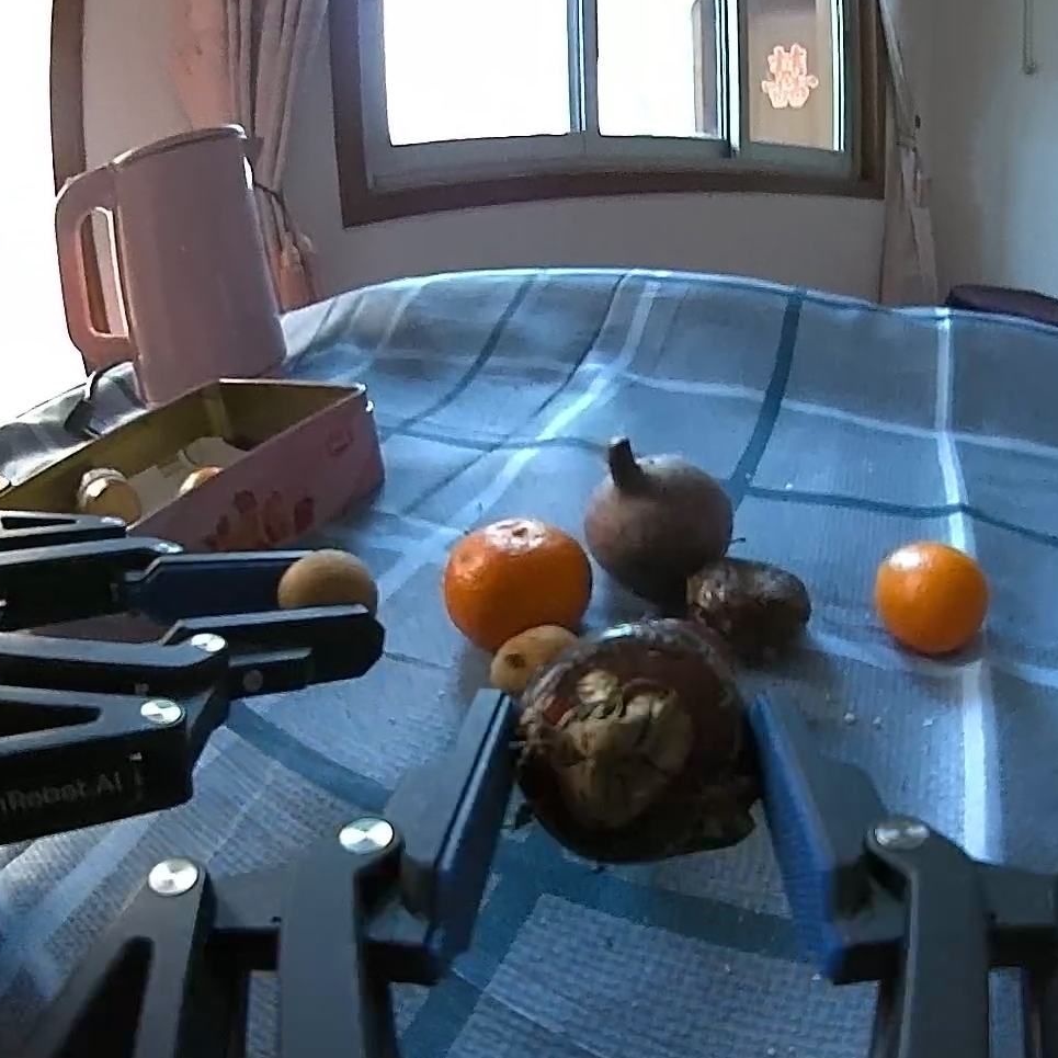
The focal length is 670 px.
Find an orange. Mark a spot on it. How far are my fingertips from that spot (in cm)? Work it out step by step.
Where the fingertips would meet: at (634, 720), depth: about 12.9 cm
Orange: at (518, 573), depth: about 19.7 cm
Ahead = object depth - fingertip depth = 19.7 - 12.9 = 6.8 cm
Right of the fingertips: about -3.4 cm
Down from the fingertips: about -2.5 cm
Distance = sqrt(ahead^2 + right^2 + down^2) = sqrt(6.8^2 + (-3.4)^2 + (-2.5)^2) = 8.0 cm
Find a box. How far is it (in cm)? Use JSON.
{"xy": [298, 451], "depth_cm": 26.8}
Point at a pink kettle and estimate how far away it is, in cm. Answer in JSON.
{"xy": [189, 311], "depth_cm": 42.2}
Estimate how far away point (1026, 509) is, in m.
0.283
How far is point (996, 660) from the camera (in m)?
0.191
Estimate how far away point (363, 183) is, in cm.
109.5
